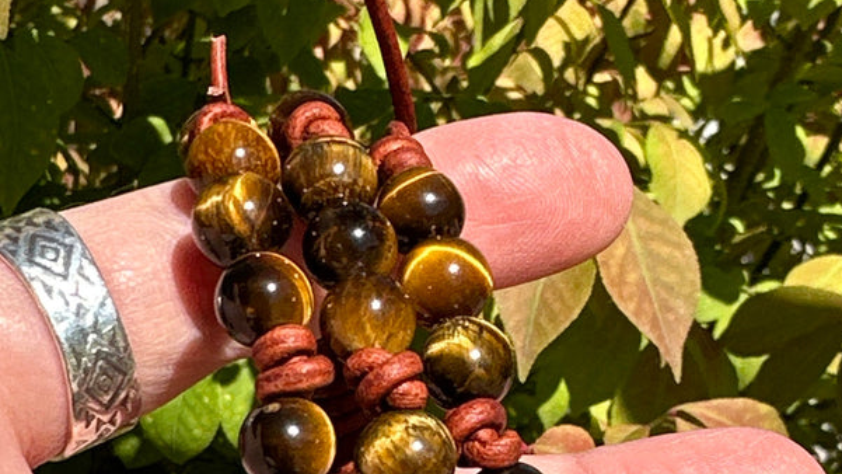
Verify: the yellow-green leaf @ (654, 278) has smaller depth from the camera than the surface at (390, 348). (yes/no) no
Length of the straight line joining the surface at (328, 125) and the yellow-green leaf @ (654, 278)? 5 centimeters
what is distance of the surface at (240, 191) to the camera 23 centimeters
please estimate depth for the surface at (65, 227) 24 centimeters
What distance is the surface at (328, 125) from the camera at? 24 centimeters
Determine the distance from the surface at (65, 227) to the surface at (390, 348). 4 centimeters
